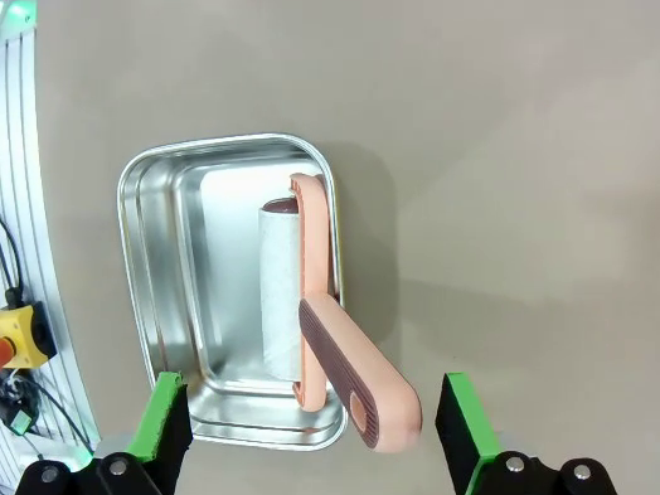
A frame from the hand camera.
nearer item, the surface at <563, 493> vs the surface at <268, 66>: the surface at <563, 493>
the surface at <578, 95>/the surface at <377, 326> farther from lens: the surface at <377, 326>
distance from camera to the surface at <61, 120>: 303mm
